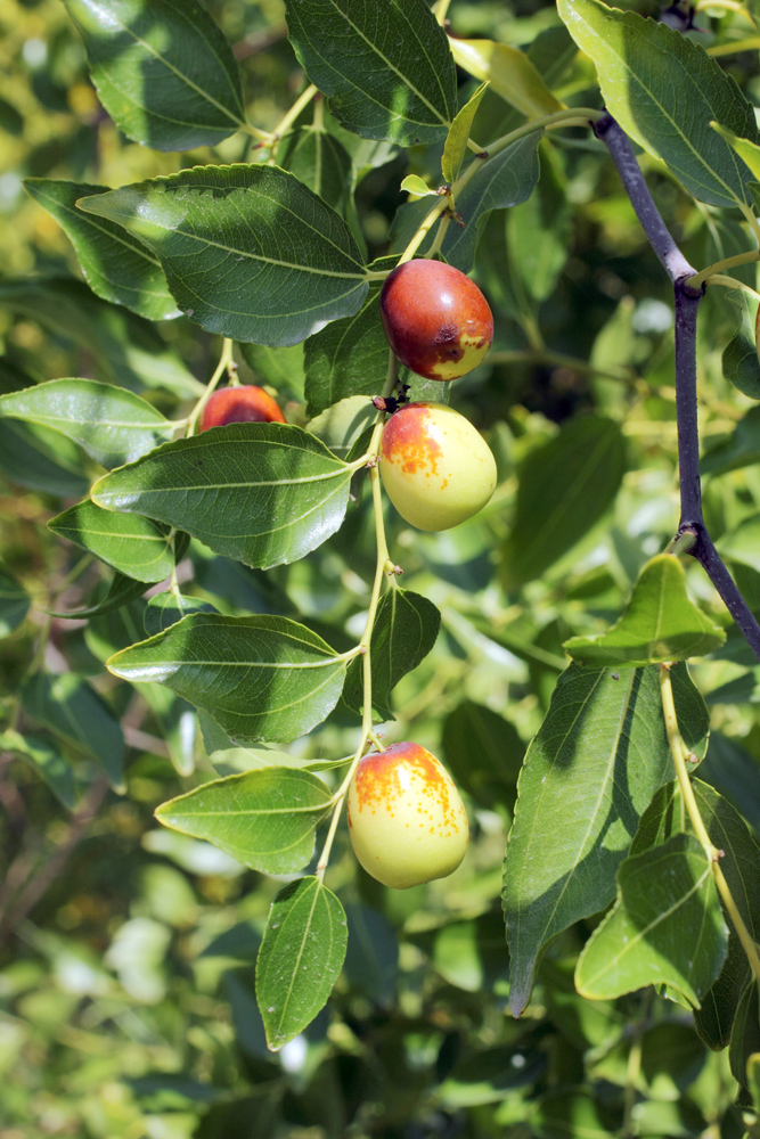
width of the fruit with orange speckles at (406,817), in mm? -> approx. 21 millimetres
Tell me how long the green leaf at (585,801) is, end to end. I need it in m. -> approx. 0.067 metres
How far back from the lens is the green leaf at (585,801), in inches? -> approx. 9.0 inches
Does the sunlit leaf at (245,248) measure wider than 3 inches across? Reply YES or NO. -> NO
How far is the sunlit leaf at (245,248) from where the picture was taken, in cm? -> approx. 22.5 centimetres
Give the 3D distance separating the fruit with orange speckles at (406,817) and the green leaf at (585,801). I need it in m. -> approx. 0.035 metres
